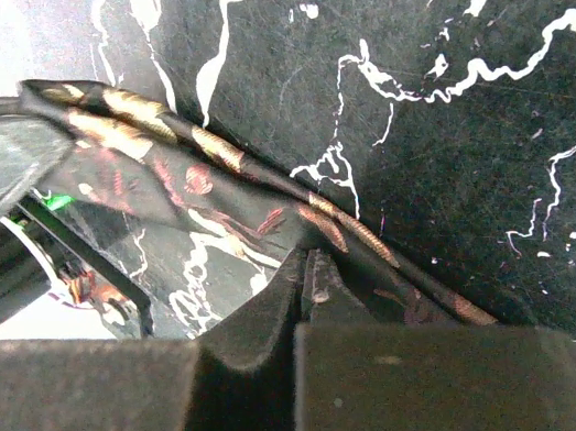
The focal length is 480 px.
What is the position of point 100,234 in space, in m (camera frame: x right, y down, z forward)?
(-0.105, 0.011, 0.280)

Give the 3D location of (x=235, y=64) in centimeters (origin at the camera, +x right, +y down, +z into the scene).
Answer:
(-1.4, -4.1, 13.0)

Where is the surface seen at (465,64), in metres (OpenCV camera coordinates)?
(0.035, -0.030, 0.090)

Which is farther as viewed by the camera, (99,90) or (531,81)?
(99,90)

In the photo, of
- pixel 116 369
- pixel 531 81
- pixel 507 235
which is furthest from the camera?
pixel 507 235

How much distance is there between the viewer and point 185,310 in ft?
0.87

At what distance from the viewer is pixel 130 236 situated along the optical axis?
25.2 cm

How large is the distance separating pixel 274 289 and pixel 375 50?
0.187 feet

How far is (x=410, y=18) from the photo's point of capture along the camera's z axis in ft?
0.30

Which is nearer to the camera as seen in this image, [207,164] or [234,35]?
[234,35]

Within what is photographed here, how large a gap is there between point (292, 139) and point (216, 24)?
0.04 metres

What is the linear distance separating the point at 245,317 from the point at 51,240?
0.27m

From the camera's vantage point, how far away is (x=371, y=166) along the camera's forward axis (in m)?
0.12

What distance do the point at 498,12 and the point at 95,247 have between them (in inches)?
10.75

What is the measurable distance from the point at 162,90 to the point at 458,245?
105 millimetres

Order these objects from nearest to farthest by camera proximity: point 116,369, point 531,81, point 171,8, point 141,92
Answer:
1. point 116,369
2. point 531,81
3. point 171,8
4. point 141,92

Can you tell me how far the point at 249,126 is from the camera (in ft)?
0.47

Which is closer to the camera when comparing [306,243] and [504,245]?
[504,245]

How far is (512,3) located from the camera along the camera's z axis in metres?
0.08

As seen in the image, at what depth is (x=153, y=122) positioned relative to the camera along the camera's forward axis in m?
0.15

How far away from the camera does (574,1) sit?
72mm

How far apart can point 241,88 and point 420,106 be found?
0.178 feet

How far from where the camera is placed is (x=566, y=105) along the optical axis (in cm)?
8.2
